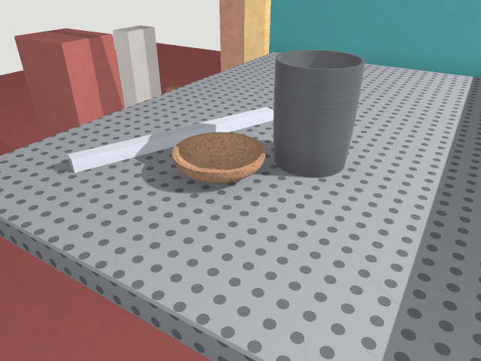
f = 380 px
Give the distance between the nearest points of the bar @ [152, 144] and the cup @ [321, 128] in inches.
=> ~3.4 in
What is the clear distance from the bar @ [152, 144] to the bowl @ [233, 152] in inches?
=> ~1.6 in
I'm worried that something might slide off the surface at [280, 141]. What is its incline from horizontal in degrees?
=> ~87°
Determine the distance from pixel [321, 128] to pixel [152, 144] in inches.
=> ~8.4 in
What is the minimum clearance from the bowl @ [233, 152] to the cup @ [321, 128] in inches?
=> ~0.6 in
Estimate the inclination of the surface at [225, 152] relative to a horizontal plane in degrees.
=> ~29°
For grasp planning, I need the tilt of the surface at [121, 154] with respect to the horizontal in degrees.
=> ~90°
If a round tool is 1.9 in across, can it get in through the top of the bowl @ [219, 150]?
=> yep
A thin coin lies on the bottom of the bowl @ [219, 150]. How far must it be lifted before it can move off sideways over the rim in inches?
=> ~0.9 in
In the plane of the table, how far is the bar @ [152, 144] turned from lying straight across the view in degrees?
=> ~35°
